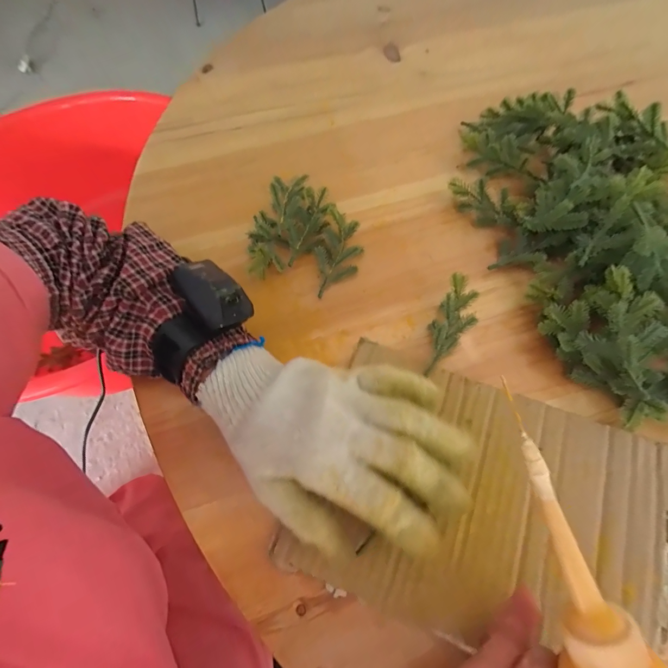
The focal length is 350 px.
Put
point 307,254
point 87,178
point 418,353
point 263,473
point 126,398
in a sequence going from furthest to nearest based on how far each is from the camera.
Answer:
1. point 126,398
2. point 87,178
3. point 307,254
4. point 418,353
5. point 263,473

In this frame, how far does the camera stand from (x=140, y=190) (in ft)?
1.359

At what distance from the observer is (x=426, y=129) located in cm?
44.1

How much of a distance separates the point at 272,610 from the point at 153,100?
83.4 cm

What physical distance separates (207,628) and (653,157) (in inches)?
23.67

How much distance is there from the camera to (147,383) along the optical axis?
29.4 centimetres

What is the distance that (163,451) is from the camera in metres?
0.276

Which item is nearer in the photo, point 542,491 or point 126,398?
point 542,491

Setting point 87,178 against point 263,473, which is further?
point 87,178

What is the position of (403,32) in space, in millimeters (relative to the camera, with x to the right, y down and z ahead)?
(102, -443, 521)

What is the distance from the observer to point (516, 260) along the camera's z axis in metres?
0.321

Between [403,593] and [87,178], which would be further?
[87,178]

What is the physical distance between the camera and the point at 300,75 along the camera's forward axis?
19.07 inches

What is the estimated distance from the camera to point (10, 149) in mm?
719

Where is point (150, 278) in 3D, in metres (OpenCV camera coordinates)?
(-0.136, -0.041, 0.263)

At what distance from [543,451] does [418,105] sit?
0.434 m

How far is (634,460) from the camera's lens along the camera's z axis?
24.8 cm

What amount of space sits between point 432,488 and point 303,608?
0.391ft

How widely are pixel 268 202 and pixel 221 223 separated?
55mm

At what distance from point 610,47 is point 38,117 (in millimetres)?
968

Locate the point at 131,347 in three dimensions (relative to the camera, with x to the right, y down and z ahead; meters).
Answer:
(-0.150, 0.010, 0.263)

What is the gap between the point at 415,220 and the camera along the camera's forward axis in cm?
36.9

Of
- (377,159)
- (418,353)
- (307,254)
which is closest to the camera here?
(418,353)
